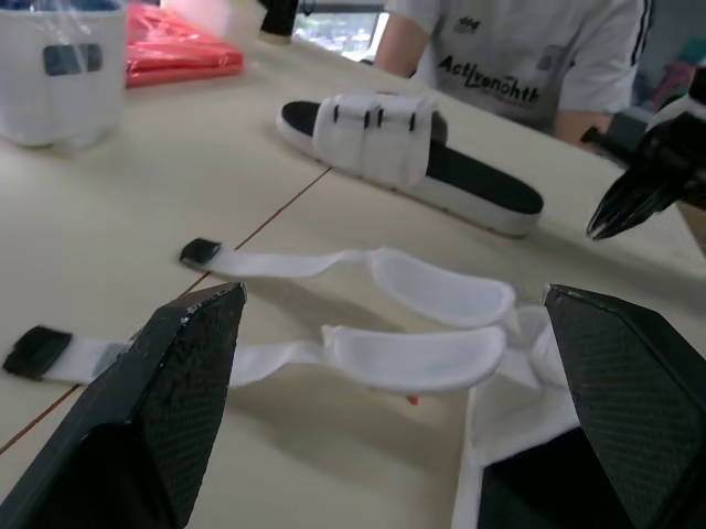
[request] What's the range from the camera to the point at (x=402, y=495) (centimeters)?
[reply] 16.1 cm
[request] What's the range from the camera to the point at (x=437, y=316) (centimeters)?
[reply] 22.0 cm
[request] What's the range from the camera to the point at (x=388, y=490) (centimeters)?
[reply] 16.1 cm
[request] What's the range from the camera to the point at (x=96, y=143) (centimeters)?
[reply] 28.3 cm
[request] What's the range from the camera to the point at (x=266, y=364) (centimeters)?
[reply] 18.5 cm
